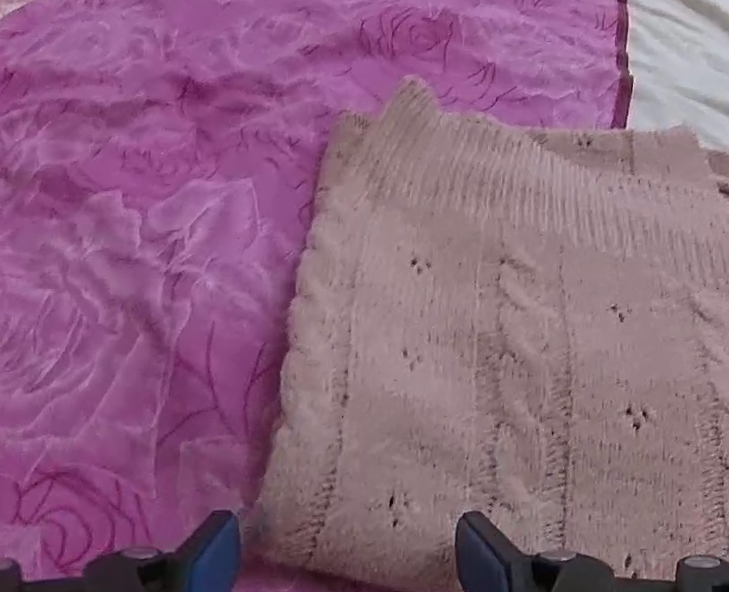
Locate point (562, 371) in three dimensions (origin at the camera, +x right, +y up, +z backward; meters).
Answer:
(0.068, -0.025, -0.218)

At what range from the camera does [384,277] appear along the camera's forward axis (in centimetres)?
23.8

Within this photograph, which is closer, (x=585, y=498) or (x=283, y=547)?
(x=283, y=547)

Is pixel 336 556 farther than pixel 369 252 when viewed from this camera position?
No

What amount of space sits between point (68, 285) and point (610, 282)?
21.2cm

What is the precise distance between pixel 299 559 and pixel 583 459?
95 mm

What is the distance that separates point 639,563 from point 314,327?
0.412 feet

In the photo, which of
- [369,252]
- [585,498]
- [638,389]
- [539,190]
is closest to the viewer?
[585,498]

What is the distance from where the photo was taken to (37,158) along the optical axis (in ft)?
0.96

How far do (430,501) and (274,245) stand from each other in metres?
0.12

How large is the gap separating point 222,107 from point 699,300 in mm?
244

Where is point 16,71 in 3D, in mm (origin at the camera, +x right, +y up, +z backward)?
(-206, 140, -343)

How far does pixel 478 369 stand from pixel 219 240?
0.366 ft

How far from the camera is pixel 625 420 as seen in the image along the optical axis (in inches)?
8.18

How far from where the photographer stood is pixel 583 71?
395 mm

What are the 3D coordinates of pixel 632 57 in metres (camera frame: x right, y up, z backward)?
(0.192, 0.175, -0.429)

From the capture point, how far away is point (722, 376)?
224mm

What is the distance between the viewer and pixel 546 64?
39.7 centimetres

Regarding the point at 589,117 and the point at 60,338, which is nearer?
the point at 60,338

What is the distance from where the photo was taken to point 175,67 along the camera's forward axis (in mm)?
348

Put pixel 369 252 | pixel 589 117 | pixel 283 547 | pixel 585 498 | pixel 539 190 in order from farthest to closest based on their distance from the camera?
pixel 589 117
pixel 539 190
pixel 369 252
pixel 585 498
pixel 283 547

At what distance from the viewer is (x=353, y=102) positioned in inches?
13.34

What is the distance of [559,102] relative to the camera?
37.7 centimetres
